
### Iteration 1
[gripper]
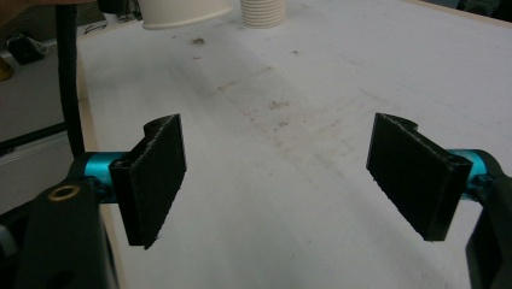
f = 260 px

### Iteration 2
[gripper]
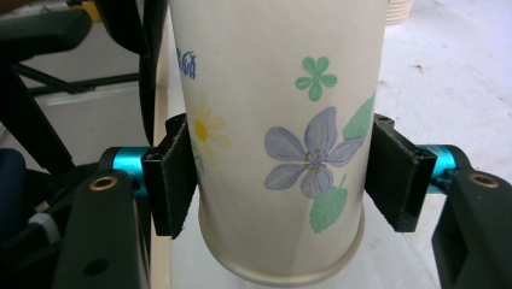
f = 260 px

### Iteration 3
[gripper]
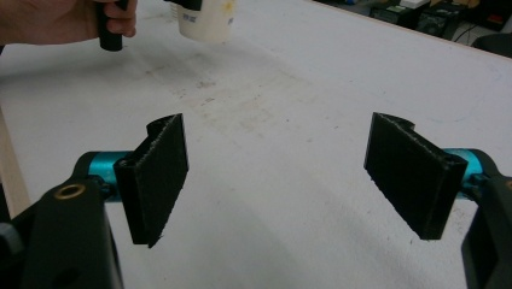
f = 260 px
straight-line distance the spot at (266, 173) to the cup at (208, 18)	0.165 meters
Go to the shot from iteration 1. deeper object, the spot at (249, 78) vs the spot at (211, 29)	the spot at (211, 29)
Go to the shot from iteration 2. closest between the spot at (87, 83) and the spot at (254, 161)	the spot at (254, 161)
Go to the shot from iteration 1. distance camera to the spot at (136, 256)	0.175 meters
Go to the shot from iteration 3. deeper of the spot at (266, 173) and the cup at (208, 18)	the cup at (208, 18)
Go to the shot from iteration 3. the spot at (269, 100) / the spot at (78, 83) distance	0.213 meters
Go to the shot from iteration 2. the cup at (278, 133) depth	0.069 meters
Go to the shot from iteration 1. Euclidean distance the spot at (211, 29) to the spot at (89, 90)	0.210 meters
